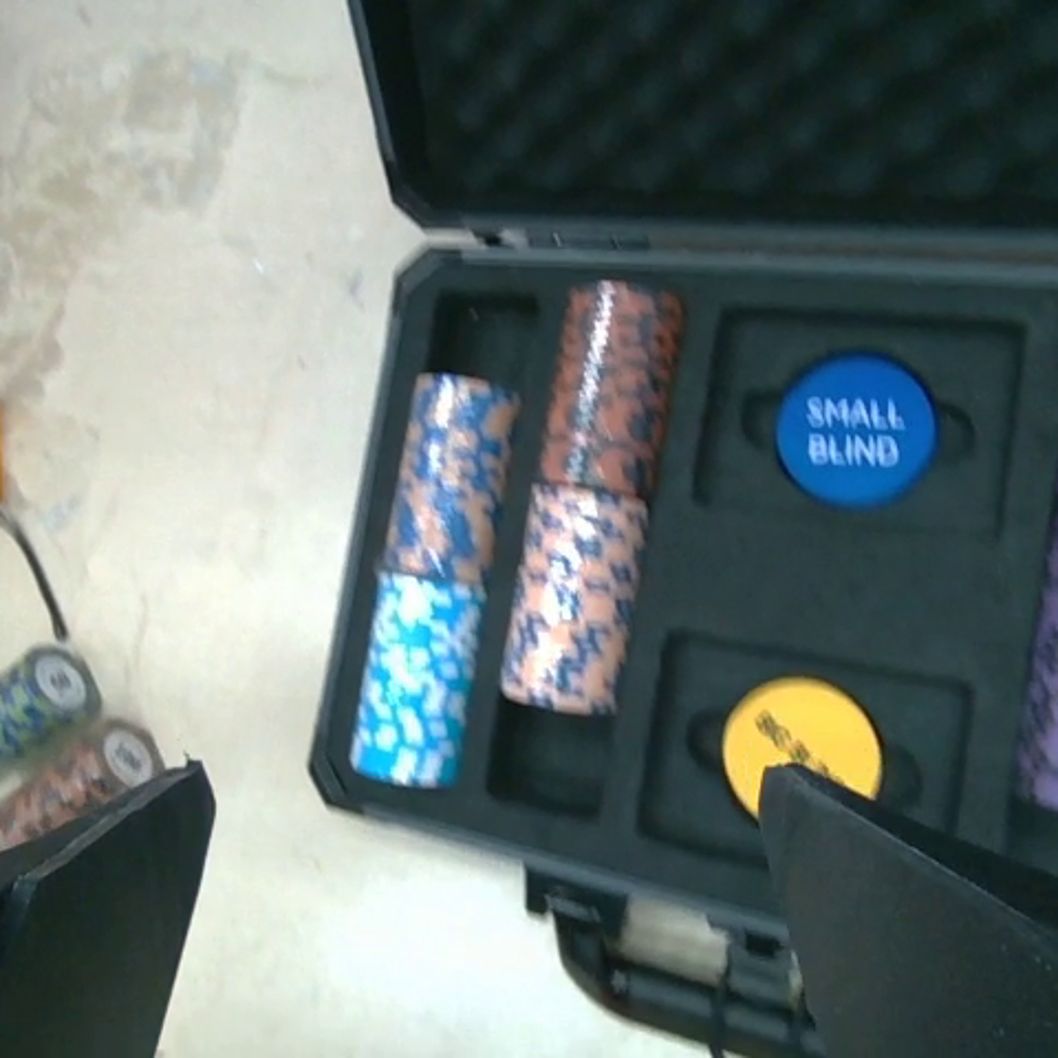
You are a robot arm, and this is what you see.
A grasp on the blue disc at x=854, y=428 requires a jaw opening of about 5.2 cm.
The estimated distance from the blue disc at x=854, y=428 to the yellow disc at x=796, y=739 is 10.2 cm.
